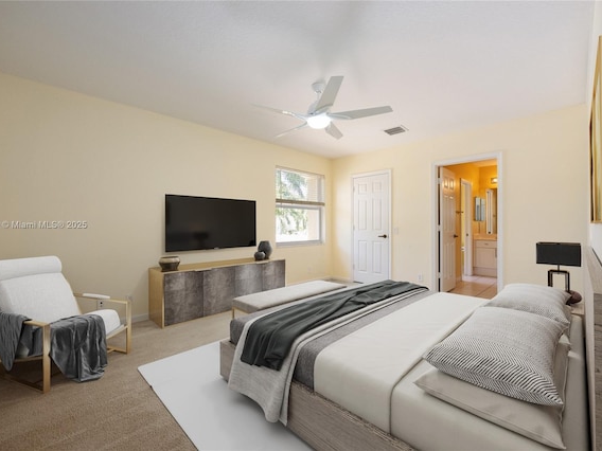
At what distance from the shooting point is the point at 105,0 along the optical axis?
6.12 feet

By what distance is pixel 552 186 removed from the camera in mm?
3815

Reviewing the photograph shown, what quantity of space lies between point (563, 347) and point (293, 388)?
1.40 meters

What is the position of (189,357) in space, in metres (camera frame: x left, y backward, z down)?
(1.02, -2.60, 1.19)

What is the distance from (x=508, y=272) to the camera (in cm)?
414

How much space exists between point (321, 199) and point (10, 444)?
5.37 m

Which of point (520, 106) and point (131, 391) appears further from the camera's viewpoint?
point (520, 106)

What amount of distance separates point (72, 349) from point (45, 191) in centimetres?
176

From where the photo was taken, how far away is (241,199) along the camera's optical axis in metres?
4.65

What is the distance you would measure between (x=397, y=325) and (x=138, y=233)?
320cm

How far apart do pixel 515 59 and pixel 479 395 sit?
9.36 ft

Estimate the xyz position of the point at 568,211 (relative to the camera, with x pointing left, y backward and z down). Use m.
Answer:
(-3.28, -3.71, -0.18)

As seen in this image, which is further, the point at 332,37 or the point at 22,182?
the point at 22,182

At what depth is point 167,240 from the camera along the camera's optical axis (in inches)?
150

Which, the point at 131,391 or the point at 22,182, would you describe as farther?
the point at 22,182

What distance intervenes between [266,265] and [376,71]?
9.65 ft

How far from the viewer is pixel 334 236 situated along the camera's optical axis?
20.8 feet

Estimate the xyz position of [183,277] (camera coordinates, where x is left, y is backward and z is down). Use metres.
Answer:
(1.44, -3.50, 0.64)

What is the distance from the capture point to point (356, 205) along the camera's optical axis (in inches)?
233

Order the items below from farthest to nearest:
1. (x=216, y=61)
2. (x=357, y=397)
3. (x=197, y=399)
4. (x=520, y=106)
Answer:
(x=520, y=106), (x=216, y=61), (x=197, y=399), (x=357, y=397)

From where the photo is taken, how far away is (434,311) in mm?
2180

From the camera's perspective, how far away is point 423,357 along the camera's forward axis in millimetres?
1344

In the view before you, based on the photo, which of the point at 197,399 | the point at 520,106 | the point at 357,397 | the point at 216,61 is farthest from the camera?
the point at 520,106
